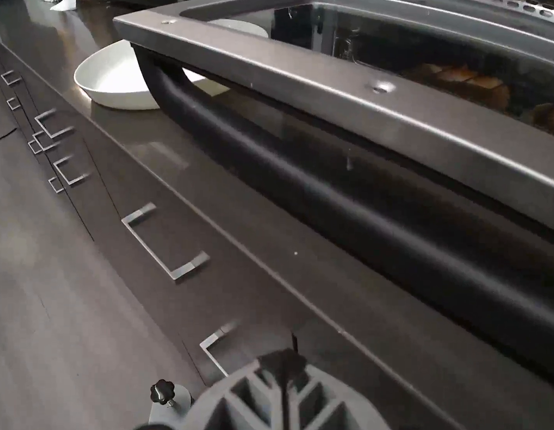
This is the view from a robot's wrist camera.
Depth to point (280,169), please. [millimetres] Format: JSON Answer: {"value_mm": 191}
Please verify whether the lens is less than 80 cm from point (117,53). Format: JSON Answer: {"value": true}
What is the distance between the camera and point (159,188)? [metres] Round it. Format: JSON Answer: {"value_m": 0.25}
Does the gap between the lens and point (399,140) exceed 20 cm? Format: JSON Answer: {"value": false}
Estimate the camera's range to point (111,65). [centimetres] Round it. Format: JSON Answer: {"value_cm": 38}
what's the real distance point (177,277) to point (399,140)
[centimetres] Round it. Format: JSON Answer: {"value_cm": 25}
